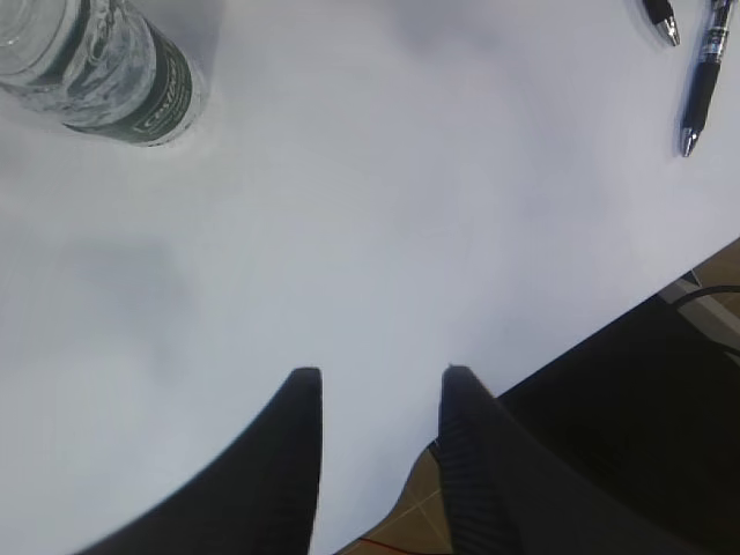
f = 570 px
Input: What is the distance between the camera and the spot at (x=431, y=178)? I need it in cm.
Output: 34cm
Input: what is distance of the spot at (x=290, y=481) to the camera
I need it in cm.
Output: 9cm
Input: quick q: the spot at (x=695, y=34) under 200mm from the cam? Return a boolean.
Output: false
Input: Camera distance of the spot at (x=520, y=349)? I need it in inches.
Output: 14in
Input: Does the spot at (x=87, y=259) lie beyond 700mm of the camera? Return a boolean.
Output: false
